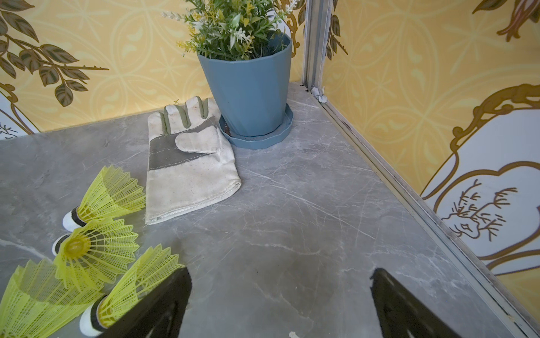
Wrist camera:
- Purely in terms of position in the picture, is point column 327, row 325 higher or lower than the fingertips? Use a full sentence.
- Point column 327, row 325 is lower in the picture.
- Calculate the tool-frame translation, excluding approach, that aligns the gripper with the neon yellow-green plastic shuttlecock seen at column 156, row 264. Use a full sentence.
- The gripper should go 0.117 m to the left and 0.070 m down.
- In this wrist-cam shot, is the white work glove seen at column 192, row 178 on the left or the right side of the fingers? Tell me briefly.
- Left, that's it.
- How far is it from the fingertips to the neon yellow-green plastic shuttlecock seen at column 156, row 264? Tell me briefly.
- 0.150 m from the fingertips.
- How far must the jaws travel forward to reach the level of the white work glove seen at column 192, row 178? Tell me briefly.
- Roughly 0.184 m ahead of the tips.
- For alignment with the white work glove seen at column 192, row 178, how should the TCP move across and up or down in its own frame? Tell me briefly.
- Move 0.127 m to the left and 0.049 m down.
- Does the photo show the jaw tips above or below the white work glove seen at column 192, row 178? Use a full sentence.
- In the photo, the jaw tips are below the white work glove seen at column 192, row 178.
